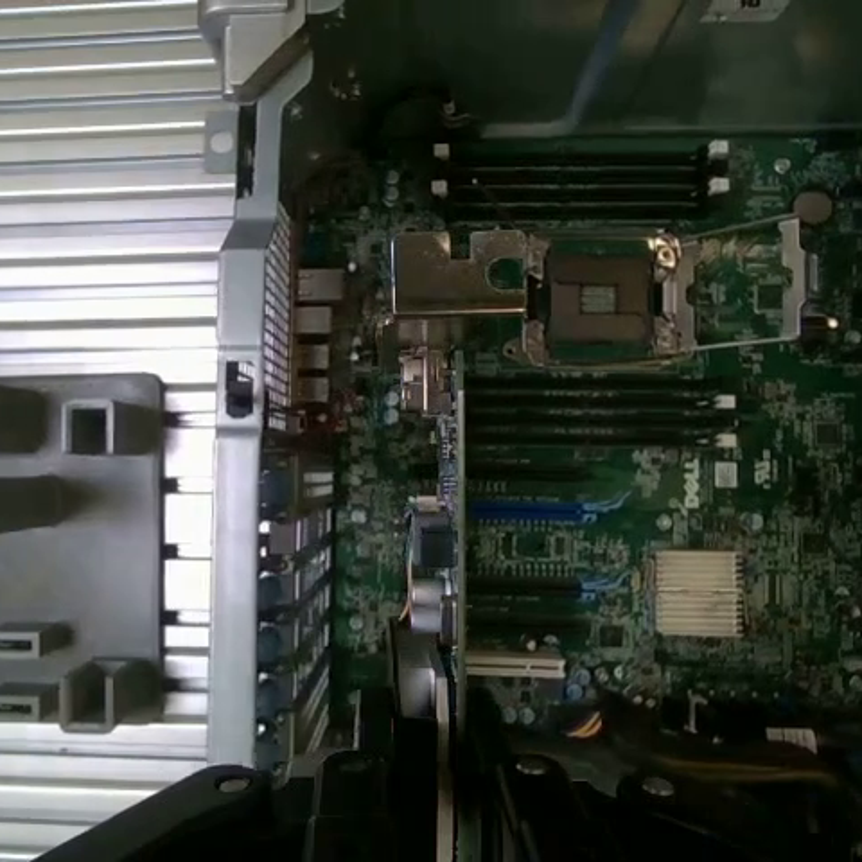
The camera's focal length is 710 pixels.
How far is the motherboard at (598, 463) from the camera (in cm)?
38.6
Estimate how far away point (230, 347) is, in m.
0.247
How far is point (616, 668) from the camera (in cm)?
37.5
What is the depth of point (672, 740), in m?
0.320
